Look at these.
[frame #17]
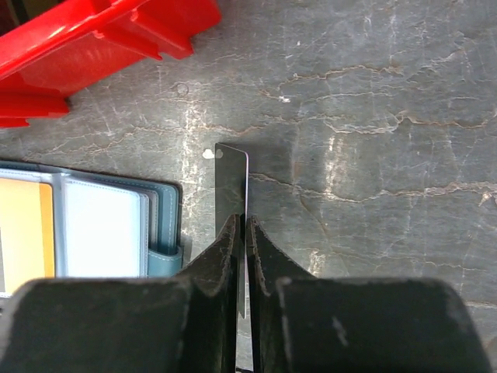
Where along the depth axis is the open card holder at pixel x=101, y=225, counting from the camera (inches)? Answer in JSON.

{"result_in": 7.5}

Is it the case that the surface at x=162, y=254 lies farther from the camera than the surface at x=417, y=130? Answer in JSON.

{"result": true}

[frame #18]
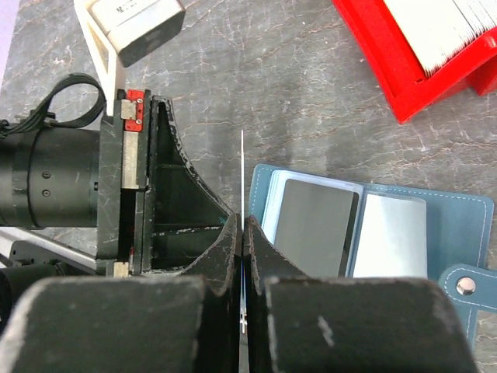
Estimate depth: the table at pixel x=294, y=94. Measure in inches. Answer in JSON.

{"result_in": 10.1}

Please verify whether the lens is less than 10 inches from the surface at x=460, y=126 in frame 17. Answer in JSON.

{"result": true}

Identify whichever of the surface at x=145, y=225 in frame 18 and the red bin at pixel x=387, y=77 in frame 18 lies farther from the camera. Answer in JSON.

{"result": "red bin at pixel x=387, y=77 in frame 18"}

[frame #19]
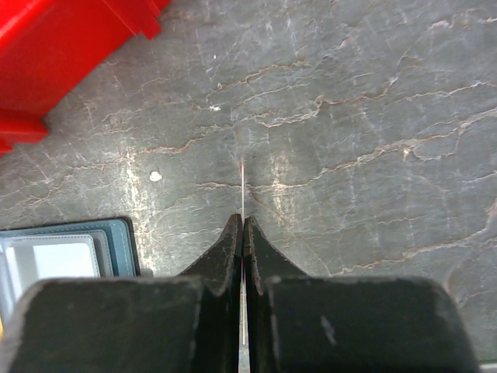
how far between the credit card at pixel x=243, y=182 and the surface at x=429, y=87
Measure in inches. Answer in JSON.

{"result_in": 5.1}

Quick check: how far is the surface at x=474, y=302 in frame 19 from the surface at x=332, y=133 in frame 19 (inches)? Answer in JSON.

{"result_in": 6.1}

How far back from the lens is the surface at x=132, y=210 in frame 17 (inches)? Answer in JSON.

{"result_in": 7.2}

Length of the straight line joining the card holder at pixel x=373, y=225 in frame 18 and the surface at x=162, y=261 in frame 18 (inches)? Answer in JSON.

{"result_in": 5.6}

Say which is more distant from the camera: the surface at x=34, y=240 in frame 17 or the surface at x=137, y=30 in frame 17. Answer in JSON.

{"result": "surface at x=34, y=240 in frame 17"}

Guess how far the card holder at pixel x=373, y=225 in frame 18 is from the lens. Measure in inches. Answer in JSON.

{"result_in": 8.3}

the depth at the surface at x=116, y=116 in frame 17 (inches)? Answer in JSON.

{"result_in": 7.5}

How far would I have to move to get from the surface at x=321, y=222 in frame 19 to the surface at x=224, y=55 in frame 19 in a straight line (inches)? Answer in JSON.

{"result_in": 4.7}

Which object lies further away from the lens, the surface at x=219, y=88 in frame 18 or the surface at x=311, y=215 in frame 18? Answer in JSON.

{"result": "surface at x=219, y=88 in frame 18"}

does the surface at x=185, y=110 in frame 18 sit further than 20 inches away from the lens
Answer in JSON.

{"result": false}

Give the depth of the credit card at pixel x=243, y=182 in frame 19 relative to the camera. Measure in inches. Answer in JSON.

{"result_in": 7.5}

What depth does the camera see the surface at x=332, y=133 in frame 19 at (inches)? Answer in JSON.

{"result_in": 7.4}

